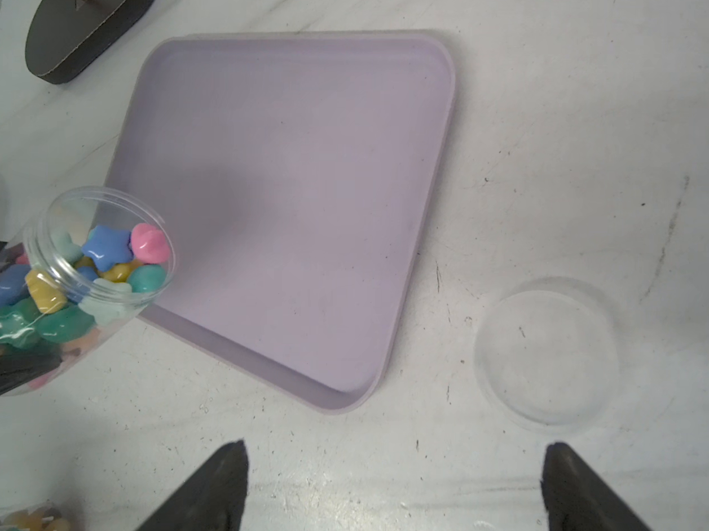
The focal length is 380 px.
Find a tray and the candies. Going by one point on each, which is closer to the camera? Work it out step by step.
Tray: pixel (288, 190), depth ≈ 27.1 cm
Candies: pixel (109, 260), depth ≈ 19.2 cm
Depths: 19.2 < 27.1
Answer: candies
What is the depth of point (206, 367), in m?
0.278
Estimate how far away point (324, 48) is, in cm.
28.3
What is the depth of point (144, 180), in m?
0.337
